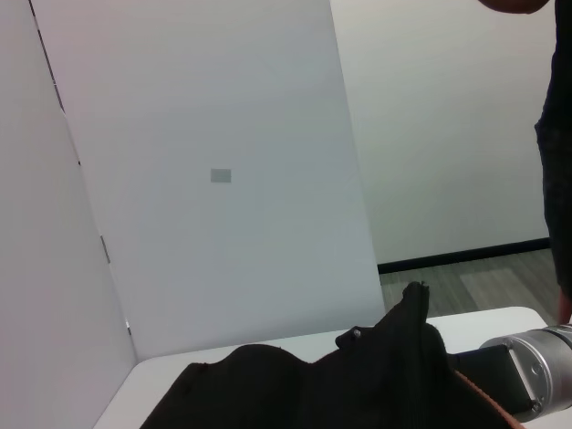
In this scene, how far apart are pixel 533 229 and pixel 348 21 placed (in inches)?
54.54

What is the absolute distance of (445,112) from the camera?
2.617 metres

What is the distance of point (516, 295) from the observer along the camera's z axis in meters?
2.618

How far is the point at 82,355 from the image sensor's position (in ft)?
2.482

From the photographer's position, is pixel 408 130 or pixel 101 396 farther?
pixel 408 130

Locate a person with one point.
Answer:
[558, 160]

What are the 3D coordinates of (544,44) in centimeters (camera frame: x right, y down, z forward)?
(115.4, -76.2, 253.0)

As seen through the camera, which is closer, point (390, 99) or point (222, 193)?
point (222, 193)

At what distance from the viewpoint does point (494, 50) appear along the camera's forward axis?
2531 mm

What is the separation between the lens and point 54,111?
784 mm

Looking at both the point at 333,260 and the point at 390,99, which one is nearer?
the point at 333,260

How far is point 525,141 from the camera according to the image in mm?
2676

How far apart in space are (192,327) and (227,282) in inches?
3.79

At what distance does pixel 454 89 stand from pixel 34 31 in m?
2.155

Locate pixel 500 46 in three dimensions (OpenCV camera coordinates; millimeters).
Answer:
(957, -753, 2524)

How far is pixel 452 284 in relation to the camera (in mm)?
2865

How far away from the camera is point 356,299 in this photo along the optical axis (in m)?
0.872

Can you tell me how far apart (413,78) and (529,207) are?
2.906 ft
